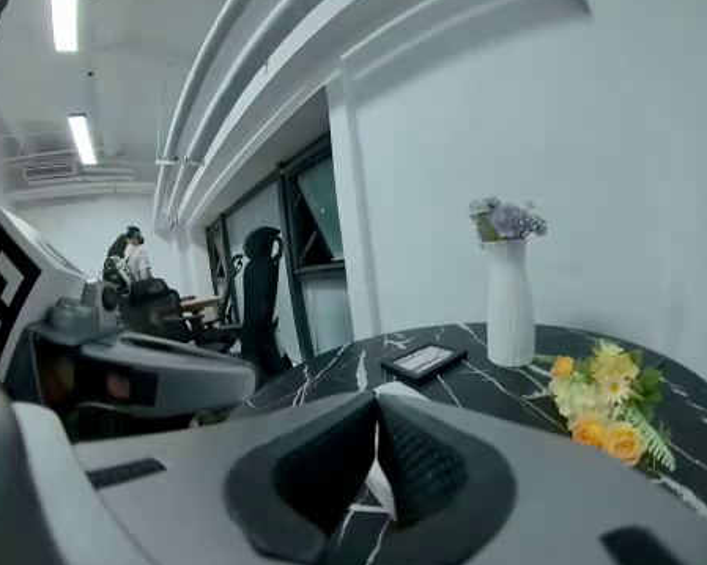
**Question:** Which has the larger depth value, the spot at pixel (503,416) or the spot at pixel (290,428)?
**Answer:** The spot at pixel (503,416)

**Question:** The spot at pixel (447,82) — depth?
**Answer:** 60.9cm

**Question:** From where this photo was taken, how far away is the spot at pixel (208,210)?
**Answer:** 273.5cm

